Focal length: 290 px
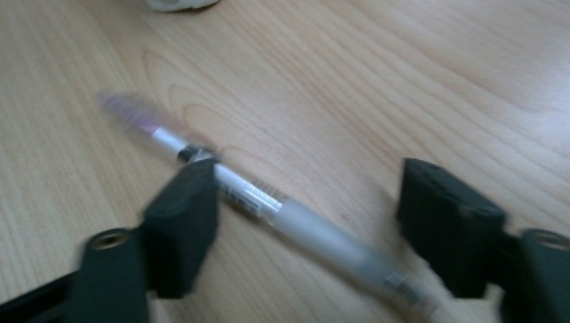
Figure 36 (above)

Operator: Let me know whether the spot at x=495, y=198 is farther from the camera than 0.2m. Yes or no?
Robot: no
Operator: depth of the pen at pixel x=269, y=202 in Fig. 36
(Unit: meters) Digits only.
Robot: 0.103
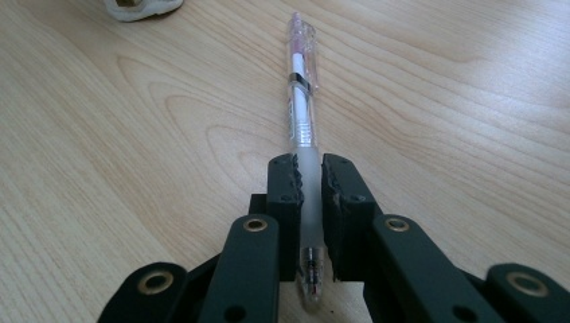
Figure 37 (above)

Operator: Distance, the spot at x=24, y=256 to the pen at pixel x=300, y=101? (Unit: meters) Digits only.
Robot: 0.119
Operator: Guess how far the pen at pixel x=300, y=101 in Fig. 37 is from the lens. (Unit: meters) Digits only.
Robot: 0.125
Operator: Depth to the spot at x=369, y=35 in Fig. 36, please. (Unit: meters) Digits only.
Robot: 0.157
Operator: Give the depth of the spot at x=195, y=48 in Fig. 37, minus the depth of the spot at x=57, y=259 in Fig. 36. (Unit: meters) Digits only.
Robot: 0.065
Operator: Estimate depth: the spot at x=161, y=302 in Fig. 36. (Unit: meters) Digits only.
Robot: 0.083
